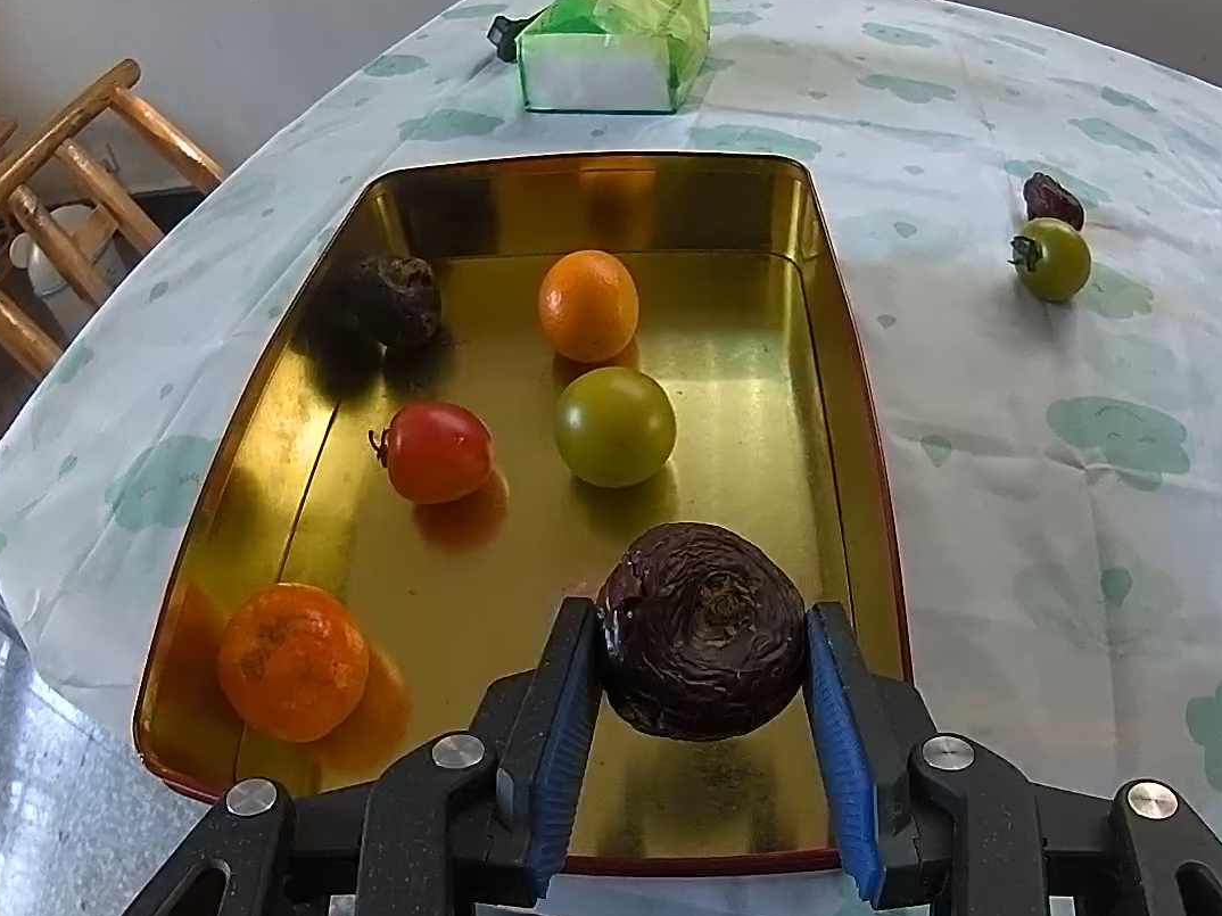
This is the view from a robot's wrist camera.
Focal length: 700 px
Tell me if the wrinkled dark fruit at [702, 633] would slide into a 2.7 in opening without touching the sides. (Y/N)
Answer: Y
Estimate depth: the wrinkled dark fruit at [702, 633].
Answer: 0.107 m
